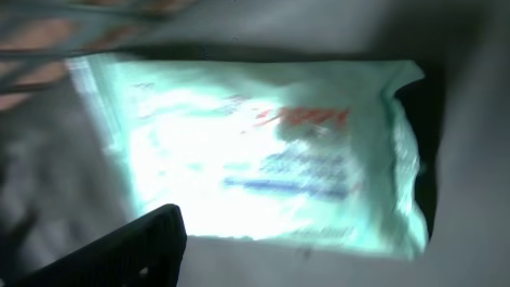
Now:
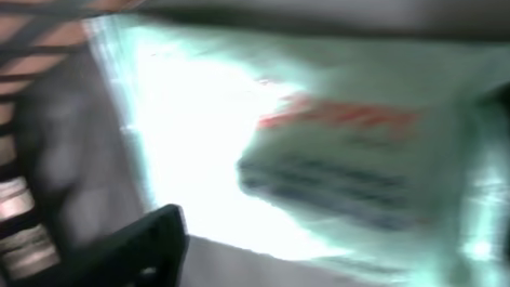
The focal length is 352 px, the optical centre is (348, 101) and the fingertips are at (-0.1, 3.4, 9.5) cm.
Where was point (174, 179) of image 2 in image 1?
[158, 187]
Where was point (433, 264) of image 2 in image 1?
[371, 218]
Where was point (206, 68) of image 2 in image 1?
[185, 93]
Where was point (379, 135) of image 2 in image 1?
[326, 129]
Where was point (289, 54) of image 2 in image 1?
[253, 77]
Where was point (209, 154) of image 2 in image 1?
[193, 161]
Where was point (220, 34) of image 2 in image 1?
[195, 65]
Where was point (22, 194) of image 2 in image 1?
out of view
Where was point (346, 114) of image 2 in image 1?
[300, 116]
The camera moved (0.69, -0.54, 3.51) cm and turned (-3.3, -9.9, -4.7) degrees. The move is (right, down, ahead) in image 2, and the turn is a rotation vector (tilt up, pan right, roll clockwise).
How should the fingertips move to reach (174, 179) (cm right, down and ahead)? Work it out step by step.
In image 1: (158, 187)
Lens distortion: small
Without the rotation = (158, 187) rotated by (3.3, 9.9, 4.7) degrees = (227, 148)
Disparity in x = 227 - 174 = 53 px
Pixels from centre = 227 - 348 = -121 px
Depth = (focal length * move right - pixels from centre * move ahead) / disparity = (352 * 0.69 - (-121) * 3.51) / 53 = (242.88 - (-424.71)) / 53 = 667.59 / 53 = 12.6 cm
Right of the camera = (x - centre x) * depth / focal length = (174 - 348) * 12.6 / 352 = -6.2 cm
Down from the camera = (y - centre y) * depth / focal length = (179 - 101) * 12.6 / 352 = 2.8 cm
Offset = (right, down, depth) - fingertips = (-6.2, 2.8, 12.6) - (-0.1, 3.4, 9.5) = (-6.1, -0.6, 3.1) cm
Is that point where the fingertips would close? no
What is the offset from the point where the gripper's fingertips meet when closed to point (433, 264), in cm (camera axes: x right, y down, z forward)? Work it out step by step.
In image 1: (371, 218)
Lens distortion: small
Without the rotation = (371, 218) rotated by (3.3, 9.9, 4.7) degrees = (423, 202)
Disparity in y = 202 - 264 = -62 px
Pixels from centre = 202 - 101 = 101 px
Depth = (focal length * move down - pixels from centre * move ahead) / disparity = (352 * (-0.54) - 101 * 3.51) / (-62) = (-190.08 - 354.51) / (-62) = -544.59 / (-62) = 8.8 cm
Right of the camera = (x - centre x) * depth / focal length = (433 - 348) * 8.8 / 352 = 2.1 cm
Down from the camera = (y - centre y) * depth / focal length = (264 - 101) * 8.8 / 352 = 4.1 cm
Offset = (right, down, depth) - fingertips = (2.1, 4.1, 8.8) - (-0.1, 3.4, 9.5) = (2.2, 0.7, -0.7) cm
Is that point where the fingertips would close? maybe
